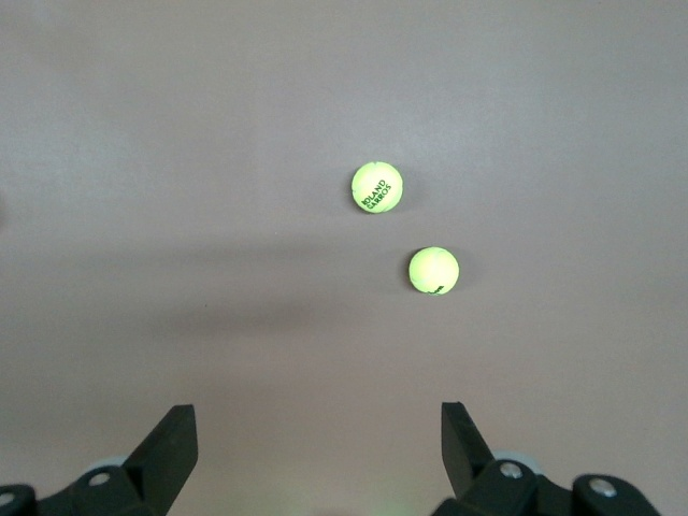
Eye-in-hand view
- quick one: in the image, would the plain ball at pixel x=432, y=269 go down or up to get to the printed ball at pixel x=378, y=188?
= up
- Hey, the gripper's getting a bit close to the plain ball at pixel x=432, y=269 — which way should it scoot sideways to line up?
= right
- Determine whether a 60 centimeters forward translation of the gripper leaves the fingertips short of the point level with the plain ball at pixel x=432, y=269. (Y/N)
= N
